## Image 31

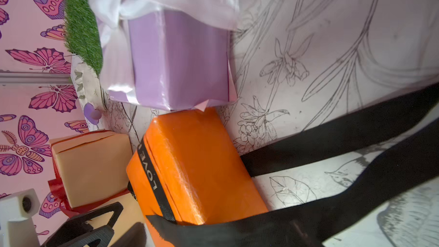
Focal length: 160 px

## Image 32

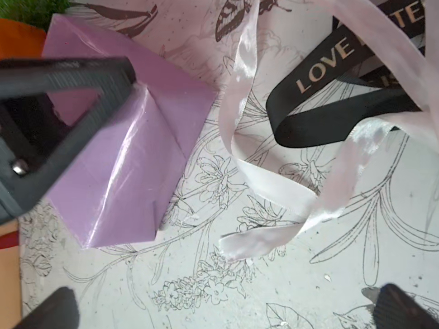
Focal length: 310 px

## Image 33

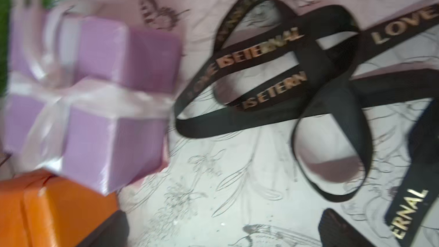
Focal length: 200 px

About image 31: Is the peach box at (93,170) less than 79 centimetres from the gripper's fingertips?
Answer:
Yes.
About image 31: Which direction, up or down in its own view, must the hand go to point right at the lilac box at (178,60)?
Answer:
Up.
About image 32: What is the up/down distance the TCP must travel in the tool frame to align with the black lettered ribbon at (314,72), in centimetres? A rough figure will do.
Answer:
Up 3 centimetres.
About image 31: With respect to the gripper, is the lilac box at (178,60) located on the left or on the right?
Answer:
Left.
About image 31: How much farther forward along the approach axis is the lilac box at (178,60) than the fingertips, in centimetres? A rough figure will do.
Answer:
7 centimetres.
